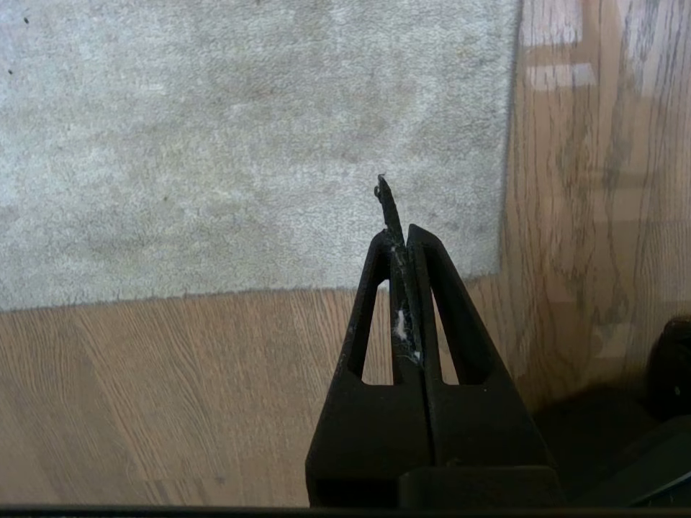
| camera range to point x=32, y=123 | 448 mm |
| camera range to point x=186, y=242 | 486 mm |
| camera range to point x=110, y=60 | 421 mm |
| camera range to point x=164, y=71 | 422 mm |
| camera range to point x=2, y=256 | 510 mm |
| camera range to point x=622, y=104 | 421 mm |
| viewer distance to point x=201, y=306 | 525 mm |
